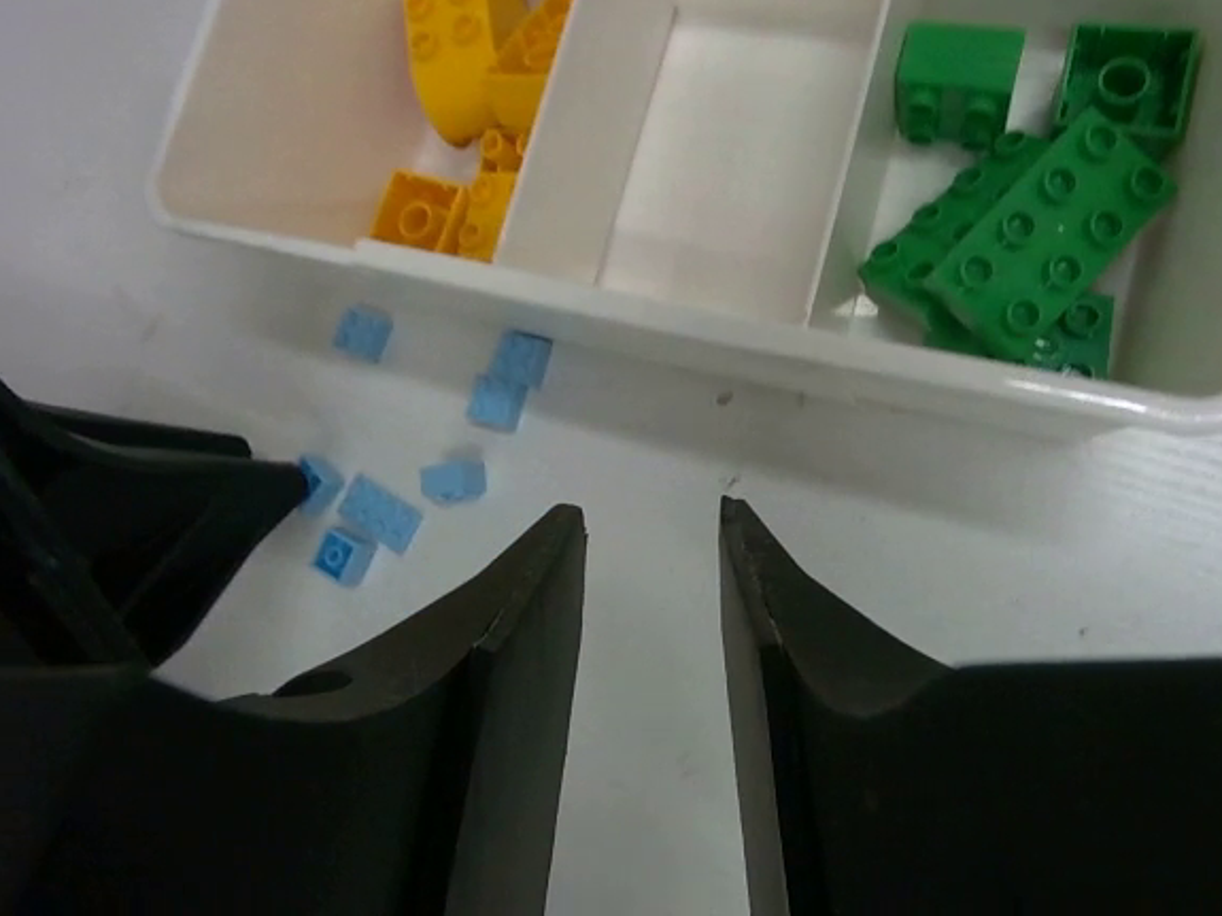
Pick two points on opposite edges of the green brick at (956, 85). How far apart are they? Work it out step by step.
Actual size ≈ 3.2 cm
Opposite edges: (950, 138), (963, 26)
Apparent size = √((963 − 950)² + (138 − 26)²) = 113 px
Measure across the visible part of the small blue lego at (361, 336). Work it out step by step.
Actual size ≈ 1.9 cm
Opposite edges: (356, 355), (372, 306)
Apparent size = √((372 − 356)² + (355 − 306)²) = 52 px
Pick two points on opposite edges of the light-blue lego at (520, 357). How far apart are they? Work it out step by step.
Actual size ≈ 1.9 cm
Opposite edges: (495, 349), (546, 365)
Apparent size = √((546 − 495)² + (365 − 349)²) = 53 px
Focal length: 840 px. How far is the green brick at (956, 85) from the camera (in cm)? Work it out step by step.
Distance = focal length × actual size / apparent size = 840 × 3.2 / 113 = 23.8 cm
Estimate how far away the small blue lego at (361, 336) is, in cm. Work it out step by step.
Distance = focal length × actual size / apparent size = 840 × 1.9 / 52 = 30.7 cm
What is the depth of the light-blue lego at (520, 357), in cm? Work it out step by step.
Distance = focal length × actual size / apparent size = 840 × 1.9 / 53 = 30.1 cm
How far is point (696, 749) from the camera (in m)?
0.254
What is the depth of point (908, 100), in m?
0.237
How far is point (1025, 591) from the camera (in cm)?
23.5
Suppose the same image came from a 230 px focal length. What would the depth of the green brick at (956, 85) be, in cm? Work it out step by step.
Distance = focal length × actual size / apparent size = 230 × 3.2 / 113 = 6.5 cm
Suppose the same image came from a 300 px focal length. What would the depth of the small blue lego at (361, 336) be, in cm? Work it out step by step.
Distance = focal length × actual size / apparent size = 300 × 1.9 / 52 = 11.0 cm
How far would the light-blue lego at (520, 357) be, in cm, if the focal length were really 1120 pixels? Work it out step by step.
Distance = focal length × actual size / apparent size = 1120 × 1.9 / 53 = 40.2 cm
